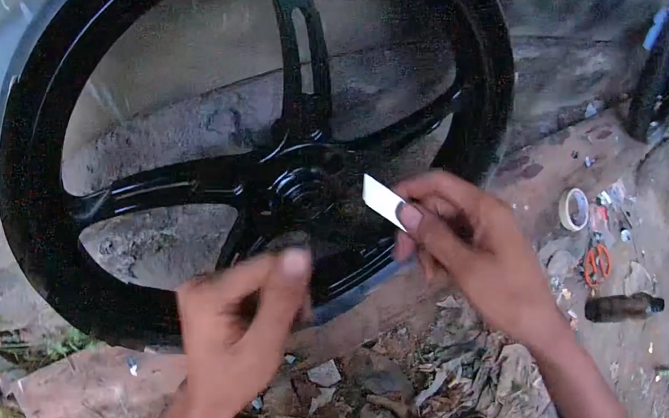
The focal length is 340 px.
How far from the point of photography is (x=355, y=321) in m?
0.54

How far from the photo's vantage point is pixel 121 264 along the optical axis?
0.41m

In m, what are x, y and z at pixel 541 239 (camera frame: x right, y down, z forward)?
(0.464, 0.054, 0.655)

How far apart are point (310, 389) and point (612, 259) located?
0.84m

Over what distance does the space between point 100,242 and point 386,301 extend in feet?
1.50

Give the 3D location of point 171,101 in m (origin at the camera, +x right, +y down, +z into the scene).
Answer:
(-0.167, -0.117, 0.313)

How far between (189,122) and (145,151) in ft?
0.18

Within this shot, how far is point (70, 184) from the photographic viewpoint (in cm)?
28.1

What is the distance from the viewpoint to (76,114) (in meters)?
0.27

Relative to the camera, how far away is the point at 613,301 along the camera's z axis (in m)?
0.65

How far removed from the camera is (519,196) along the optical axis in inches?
24.90

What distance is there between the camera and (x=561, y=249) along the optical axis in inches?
25.49

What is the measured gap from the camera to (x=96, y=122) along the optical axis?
28.6 cm

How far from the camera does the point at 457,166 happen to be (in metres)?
0.36

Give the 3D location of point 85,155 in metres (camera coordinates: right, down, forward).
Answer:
(-0.262, -0.065, 0.287)

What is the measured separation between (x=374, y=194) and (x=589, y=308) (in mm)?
768

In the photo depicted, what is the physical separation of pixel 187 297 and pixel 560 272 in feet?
2.52
